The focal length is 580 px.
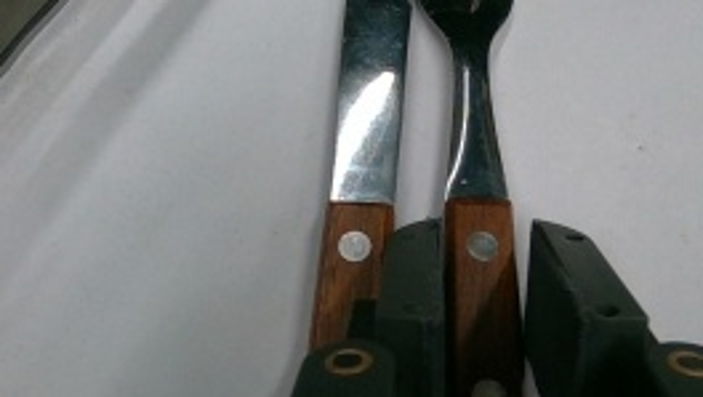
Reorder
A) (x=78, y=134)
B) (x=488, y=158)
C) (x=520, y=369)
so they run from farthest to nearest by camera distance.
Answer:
(x=78, y=134) > (x=488, y=158) > (x=520, y=369)

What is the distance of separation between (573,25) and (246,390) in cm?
10.7

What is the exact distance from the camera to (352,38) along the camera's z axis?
5.14 inches

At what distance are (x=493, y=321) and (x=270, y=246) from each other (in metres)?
0.049

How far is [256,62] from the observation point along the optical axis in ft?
0.441

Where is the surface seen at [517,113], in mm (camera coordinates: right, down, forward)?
(37, -19, 123)

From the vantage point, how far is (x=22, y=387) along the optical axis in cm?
10.8

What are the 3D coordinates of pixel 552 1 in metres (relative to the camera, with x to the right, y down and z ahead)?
(0.049, -0.048, 0.136)

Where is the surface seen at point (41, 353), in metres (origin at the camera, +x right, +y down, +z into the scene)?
(-0.055, 0.028, 0.110)

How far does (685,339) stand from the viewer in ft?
0.327

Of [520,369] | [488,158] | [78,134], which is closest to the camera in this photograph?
[520,369]

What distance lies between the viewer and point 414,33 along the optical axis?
13.4 cm

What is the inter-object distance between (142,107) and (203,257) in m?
0.038

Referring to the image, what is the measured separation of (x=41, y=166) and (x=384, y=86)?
72 millimetres

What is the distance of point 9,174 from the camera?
0.127m

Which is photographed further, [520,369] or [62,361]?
[62,361]

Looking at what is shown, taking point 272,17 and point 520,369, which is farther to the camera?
point 272,17

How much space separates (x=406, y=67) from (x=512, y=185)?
0.120ft

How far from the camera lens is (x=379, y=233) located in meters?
0.094

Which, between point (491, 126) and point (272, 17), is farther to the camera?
point (272, 17)

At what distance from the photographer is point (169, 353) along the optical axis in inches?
4.25

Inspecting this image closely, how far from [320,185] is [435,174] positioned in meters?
0.024

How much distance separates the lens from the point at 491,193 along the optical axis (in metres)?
0.098
